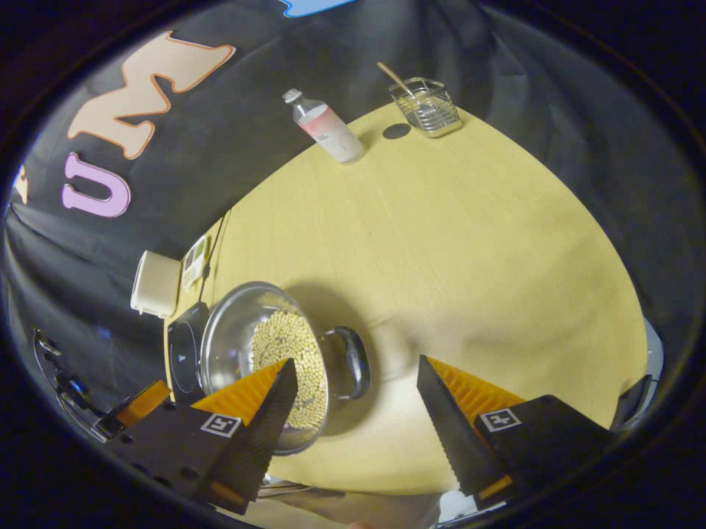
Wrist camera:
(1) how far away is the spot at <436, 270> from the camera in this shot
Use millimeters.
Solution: 244
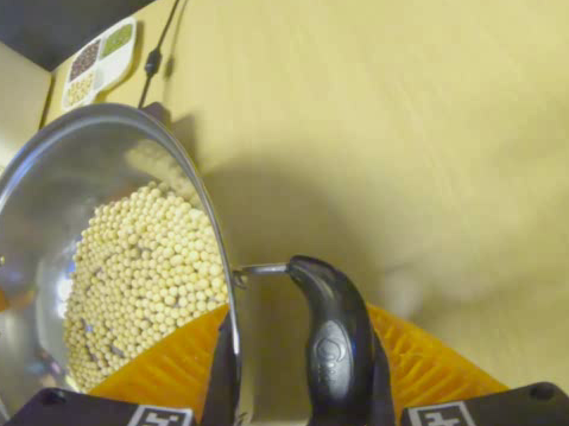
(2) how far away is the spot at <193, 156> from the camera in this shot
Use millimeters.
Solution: 237
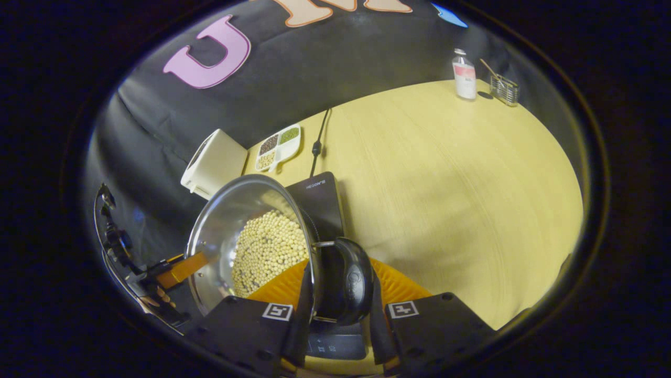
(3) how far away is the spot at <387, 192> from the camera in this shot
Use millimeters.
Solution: 190
